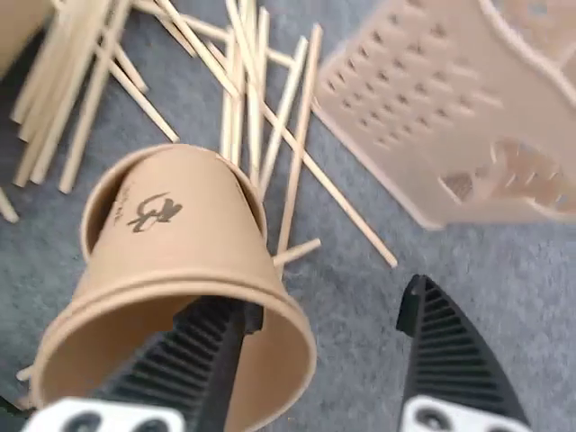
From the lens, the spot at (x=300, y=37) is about eleven inches away.
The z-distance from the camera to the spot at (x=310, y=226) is eleven inches.
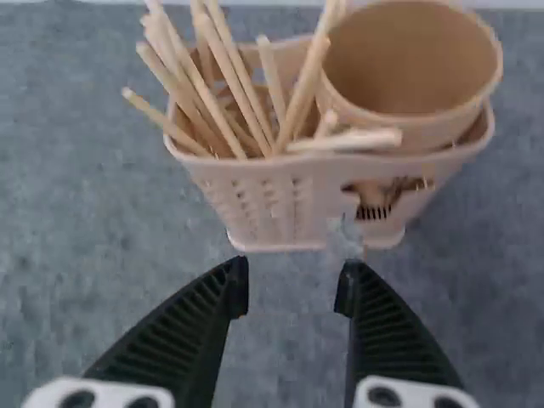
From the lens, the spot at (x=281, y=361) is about eleven inches away.
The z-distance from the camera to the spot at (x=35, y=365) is twelve inches.
